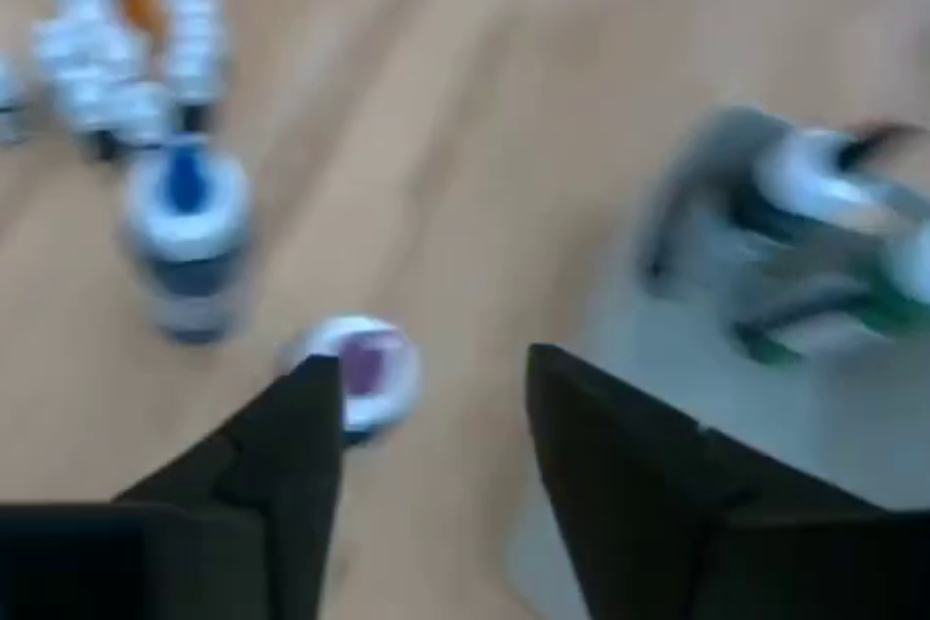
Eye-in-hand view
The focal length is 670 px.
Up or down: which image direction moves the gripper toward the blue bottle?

up

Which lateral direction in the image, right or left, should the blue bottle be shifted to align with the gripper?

right

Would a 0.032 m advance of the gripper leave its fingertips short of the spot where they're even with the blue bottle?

yes

